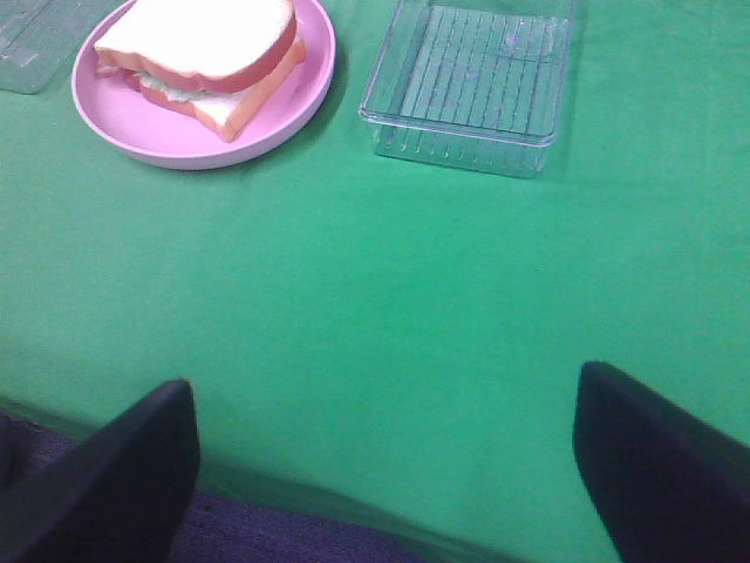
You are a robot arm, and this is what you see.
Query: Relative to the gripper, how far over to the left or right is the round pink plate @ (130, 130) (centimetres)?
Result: Maybe 17 cm left.
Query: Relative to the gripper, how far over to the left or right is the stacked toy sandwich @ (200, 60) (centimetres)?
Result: Maybe 12 cm left.
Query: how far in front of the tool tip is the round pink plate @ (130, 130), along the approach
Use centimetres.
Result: About 34 cm, forward only.
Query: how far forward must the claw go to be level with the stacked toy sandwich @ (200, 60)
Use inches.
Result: About 14 in.
